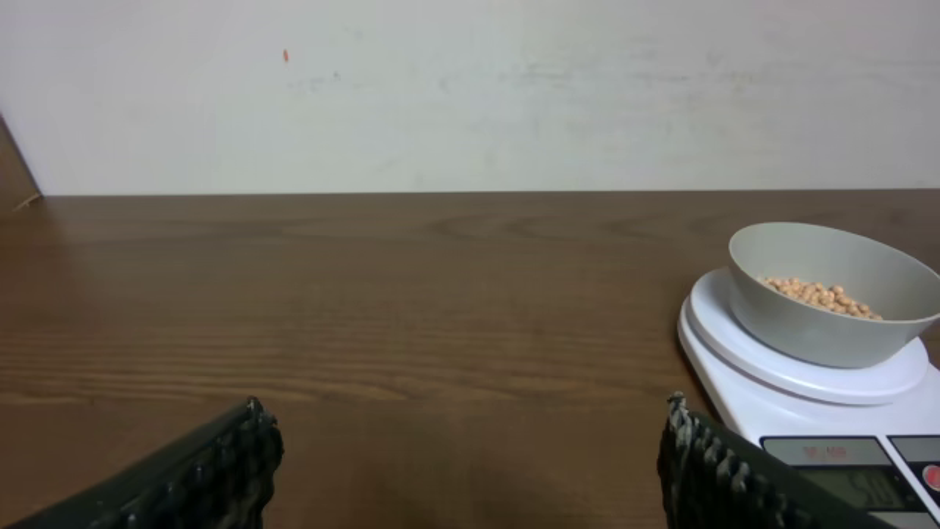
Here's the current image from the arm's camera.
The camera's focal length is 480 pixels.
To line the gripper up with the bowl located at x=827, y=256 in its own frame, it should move 25.6 cm right and 7.3 cm down.
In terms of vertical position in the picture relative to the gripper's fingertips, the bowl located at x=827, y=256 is further up.
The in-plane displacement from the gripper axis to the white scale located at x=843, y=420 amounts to 21.3 cm right and 12.8 cm down.
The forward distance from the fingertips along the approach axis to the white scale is 13.4 cm.
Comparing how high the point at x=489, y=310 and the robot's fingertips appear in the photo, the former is higher.
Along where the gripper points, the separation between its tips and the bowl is 24.1 cm.
